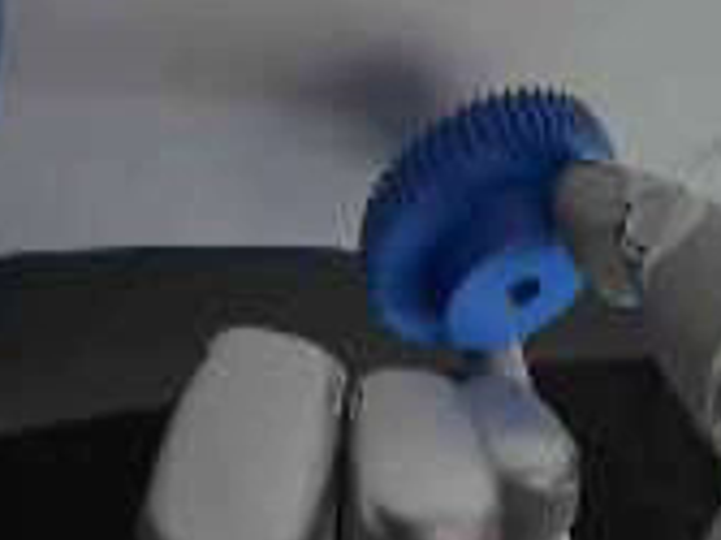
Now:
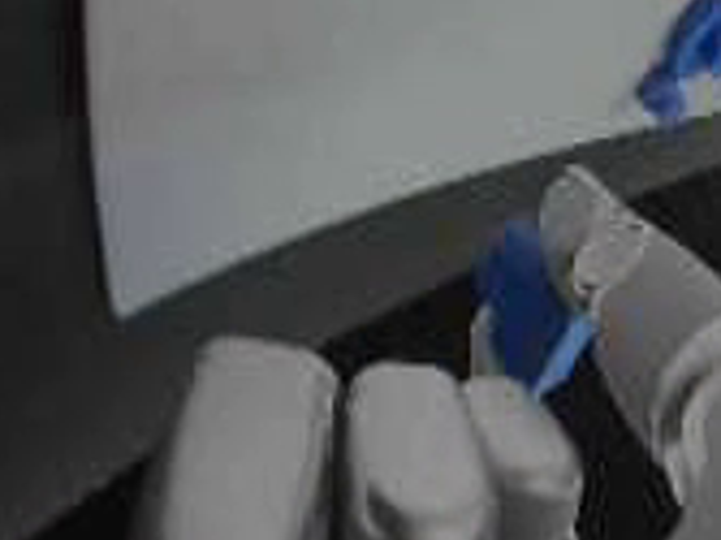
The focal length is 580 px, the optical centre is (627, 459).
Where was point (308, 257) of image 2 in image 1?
[156, 279]
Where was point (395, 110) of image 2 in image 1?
[235, 112]
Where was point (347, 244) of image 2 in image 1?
[210, 282]
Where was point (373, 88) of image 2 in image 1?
[195, 68]
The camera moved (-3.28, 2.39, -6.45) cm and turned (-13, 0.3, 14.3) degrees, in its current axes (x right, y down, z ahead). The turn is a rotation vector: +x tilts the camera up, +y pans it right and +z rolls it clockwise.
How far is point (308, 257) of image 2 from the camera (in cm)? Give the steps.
In image 1: (156, 279)
Lens distortion: too large to triangulate
Depth by eye ~ 19.0 cm
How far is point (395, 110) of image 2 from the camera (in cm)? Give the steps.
In image 1: (235, 112)
Lens distortion: too large to triangulate
Depth by eye ~ 15.2 cm
